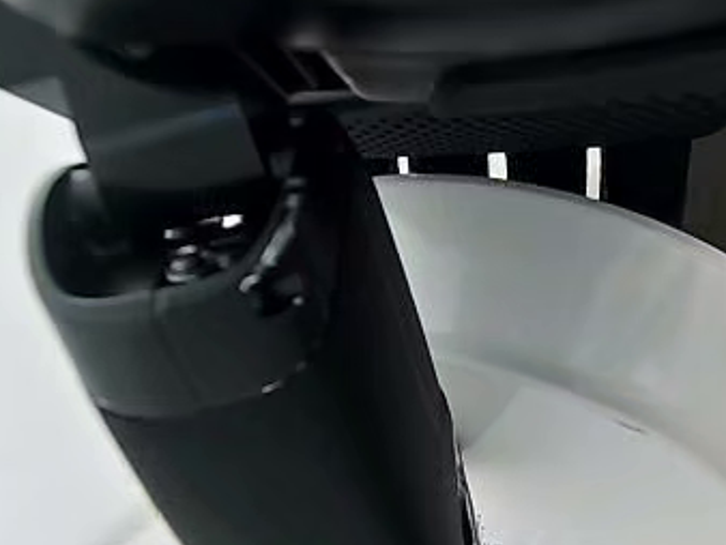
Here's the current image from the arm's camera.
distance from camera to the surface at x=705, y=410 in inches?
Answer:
3.4
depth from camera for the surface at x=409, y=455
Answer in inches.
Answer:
2.5
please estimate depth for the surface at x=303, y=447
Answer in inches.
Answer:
2.3
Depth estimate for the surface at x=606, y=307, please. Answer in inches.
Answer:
3.4
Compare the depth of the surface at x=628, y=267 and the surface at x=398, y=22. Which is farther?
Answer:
surface at x=628, y=267
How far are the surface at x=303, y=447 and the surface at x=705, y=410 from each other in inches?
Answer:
2.4
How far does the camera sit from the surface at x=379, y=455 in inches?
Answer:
2.4
